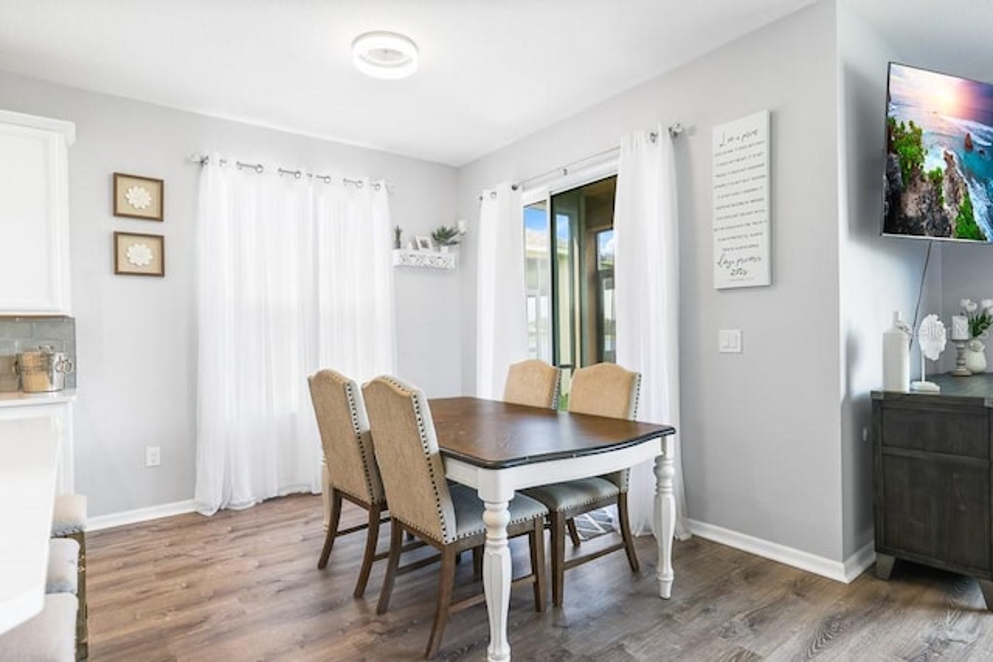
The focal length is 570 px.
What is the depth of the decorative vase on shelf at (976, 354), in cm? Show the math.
Edge pixels: (974, 338), (977, 373)
Actual size ≈ 19.3 cm
Size in pixels = √((977 − 974)² + (373 − 338)²) = 35 px
Distance from the camera = focal length × actual size ÷ size in pixels = 570 × 19.3 ÷ 35 = 314.3 cm
